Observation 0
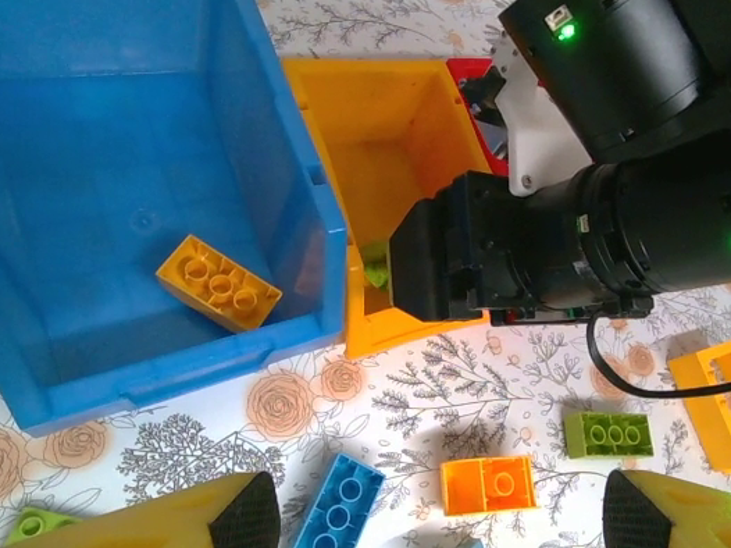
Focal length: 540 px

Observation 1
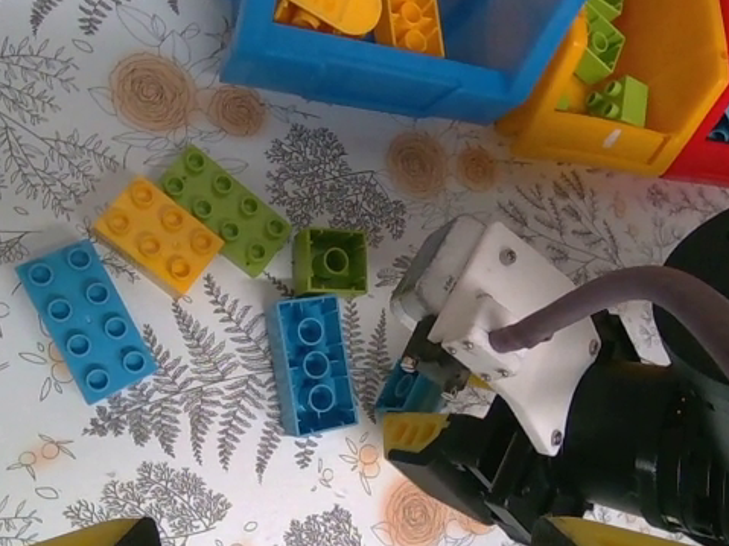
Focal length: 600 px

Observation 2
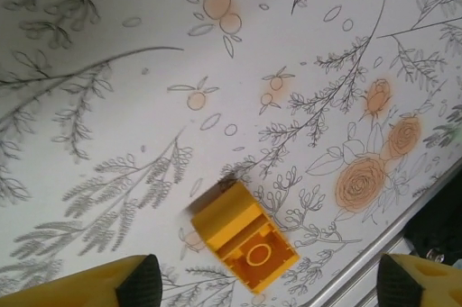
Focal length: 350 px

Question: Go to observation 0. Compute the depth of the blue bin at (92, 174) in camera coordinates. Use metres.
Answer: ~0.328 m

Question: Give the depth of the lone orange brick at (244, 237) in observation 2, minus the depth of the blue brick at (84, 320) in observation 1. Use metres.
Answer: -0.077 m

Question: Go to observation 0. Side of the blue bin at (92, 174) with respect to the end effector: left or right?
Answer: left

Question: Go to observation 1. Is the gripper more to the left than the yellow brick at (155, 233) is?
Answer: no

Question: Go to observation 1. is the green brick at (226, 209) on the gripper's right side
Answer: no

